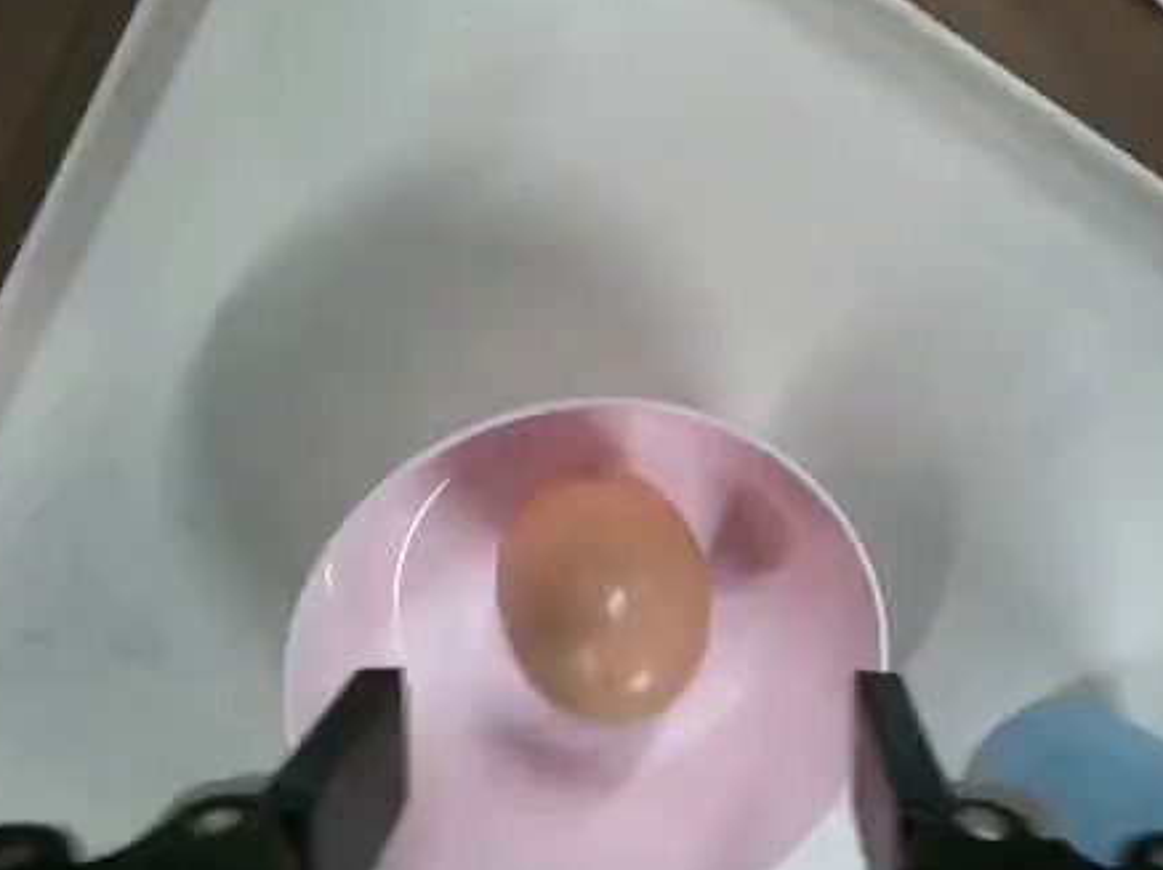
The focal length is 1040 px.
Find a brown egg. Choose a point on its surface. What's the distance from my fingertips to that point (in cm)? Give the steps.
Where the fingertips would meet: at (633, 722), depth ≈ 15.6 cm
Brown egg: at (605, 591), depth ≈ 19.7 cm
Forward = object depth - fingertip depth = 19.7 - 15.6 = 4.1 cm
Right of the fingertips ≈ -0.8 cm
Down from the fingertips ≈ -1.2 cm
Straight-line distance = sqrt(forward^2 + right^2 + down^2) = sqrt(4.1^2 + (-0.8)^2 + (-1.2)^2) = 4.3 cm
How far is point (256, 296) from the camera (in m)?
0.219
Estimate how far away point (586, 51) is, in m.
0.219
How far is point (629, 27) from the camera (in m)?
0.219
